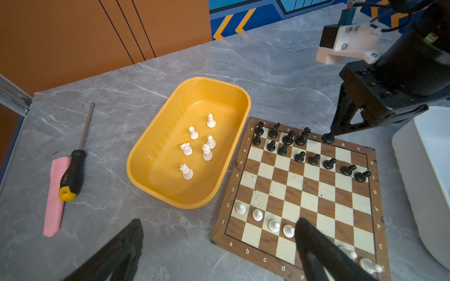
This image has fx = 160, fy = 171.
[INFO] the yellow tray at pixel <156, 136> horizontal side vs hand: left
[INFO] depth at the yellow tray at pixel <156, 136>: 12.3 in
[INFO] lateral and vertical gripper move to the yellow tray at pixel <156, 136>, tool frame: 4.8 in left; 1.9 in down
